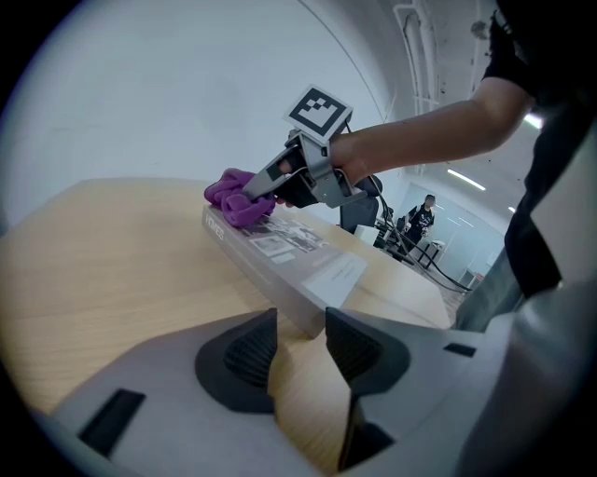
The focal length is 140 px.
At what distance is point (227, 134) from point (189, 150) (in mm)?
205

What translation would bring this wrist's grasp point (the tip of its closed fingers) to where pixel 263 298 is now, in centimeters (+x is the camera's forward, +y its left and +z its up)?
(3.6, 4.7, -1.2)

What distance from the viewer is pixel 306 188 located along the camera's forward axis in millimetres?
221

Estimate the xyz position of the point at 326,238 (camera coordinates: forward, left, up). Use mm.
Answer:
(404, -79, 4)

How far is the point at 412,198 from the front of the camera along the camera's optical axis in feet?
11.235

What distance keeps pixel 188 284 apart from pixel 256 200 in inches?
5.61

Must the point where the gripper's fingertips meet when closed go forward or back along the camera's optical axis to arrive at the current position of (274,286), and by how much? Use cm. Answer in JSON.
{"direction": "forward", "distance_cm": 3.6}

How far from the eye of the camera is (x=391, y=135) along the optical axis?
14.2 centimetres

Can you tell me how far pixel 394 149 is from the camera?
0.149m

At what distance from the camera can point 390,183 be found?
2.606 metres

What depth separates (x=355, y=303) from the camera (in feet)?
0.617

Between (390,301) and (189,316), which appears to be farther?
(390,301)

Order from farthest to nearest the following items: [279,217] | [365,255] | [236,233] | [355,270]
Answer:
[365,255] → [279,217] → [355,270] → [236,233]

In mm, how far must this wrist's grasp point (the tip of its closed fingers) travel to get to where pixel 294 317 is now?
39

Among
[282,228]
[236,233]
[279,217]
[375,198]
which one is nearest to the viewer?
[236,233]

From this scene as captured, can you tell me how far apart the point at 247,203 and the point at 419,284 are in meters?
0.473

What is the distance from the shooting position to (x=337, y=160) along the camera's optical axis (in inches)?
6.76

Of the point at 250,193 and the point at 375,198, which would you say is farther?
the point at 375,198

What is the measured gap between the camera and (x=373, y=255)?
402 millimetres

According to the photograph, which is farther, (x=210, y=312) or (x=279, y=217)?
(x=279, y=217)

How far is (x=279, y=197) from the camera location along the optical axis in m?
0.240

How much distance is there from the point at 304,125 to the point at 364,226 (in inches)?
32.64

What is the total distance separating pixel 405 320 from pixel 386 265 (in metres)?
0.218

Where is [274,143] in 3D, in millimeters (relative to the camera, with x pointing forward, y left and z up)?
(774, 151, 606)

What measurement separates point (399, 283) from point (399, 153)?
0.283 metres

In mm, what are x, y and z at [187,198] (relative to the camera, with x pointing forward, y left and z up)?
(342, 325, 119)

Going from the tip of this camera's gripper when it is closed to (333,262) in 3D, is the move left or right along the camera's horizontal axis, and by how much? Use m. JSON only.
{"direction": "right", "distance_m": 0.044}
